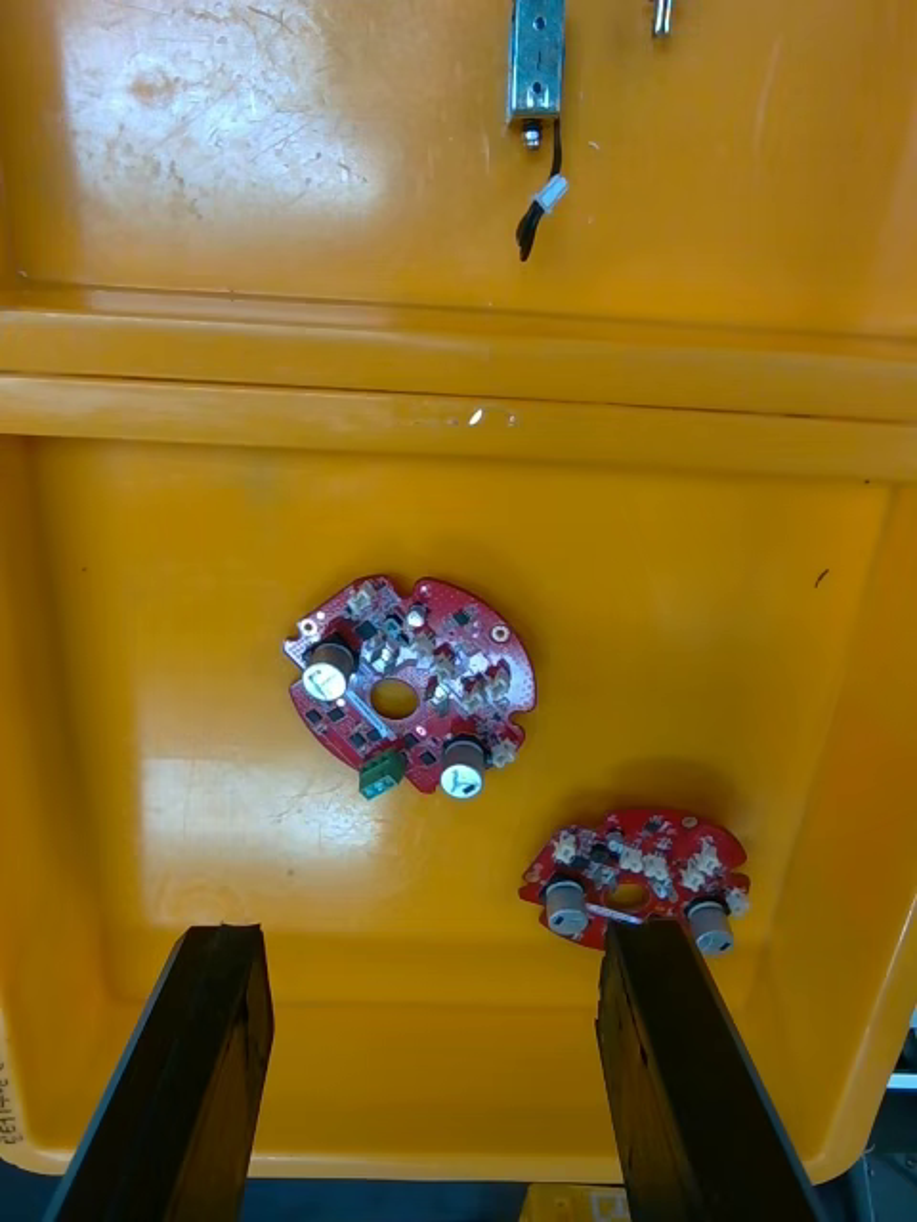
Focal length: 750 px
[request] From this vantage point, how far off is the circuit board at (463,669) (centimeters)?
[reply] 27 centimeters
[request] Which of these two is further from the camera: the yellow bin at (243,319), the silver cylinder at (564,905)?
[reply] the silver cylinder
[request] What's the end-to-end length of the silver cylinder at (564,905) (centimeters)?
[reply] 2 centimeters
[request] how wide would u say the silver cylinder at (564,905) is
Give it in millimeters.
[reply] 15 millimeters
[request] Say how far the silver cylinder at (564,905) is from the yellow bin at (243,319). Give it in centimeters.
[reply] 25 centimeters
